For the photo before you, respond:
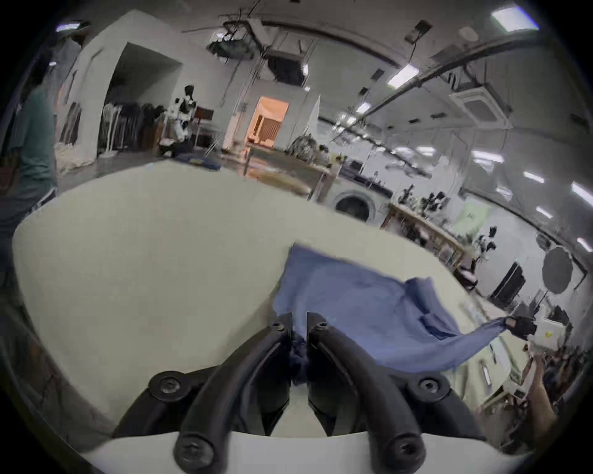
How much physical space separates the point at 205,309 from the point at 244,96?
674.7 cm

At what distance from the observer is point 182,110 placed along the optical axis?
2.339 metres

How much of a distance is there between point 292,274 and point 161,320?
0.930 ft

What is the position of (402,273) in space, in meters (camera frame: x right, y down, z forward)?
(0.448, 0.151, 0.651)

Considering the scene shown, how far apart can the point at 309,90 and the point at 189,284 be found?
6948mm

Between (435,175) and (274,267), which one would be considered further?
(435,175)

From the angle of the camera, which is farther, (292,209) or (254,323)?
(292,209)

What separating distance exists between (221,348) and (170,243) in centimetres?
25.8

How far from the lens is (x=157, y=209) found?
398 mm

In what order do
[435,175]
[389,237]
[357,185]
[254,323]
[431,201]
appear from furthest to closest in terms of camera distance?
[435,175] → [431,201] → [357,185] → [389,237] → [254,323]

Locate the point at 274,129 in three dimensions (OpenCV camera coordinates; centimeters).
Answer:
(-80.5, -389.3, 553.6)

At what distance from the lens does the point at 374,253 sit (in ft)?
2.345

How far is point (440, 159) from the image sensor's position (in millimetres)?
4843

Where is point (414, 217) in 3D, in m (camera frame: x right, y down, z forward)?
(1.233, -0.214, 1.567)

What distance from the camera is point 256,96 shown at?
15.979 ft

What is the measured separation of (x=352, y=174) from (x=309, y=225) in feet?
3.338

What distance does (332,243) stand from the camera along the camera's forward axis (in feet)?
2.102

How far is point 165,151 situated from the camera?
100.90 inches

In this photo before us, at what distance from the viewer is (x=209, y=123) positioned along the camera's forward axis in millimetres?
4321

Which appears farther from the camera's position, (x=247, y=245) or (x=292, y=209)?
(x=292, y=209)

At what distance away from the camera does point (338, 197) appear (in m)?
1.575

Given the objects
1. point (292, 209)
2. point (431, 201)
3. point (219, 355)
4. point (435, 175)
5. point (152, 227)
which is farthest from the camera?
point (435, 175)

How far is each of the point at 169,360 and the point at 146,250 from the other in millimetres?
230
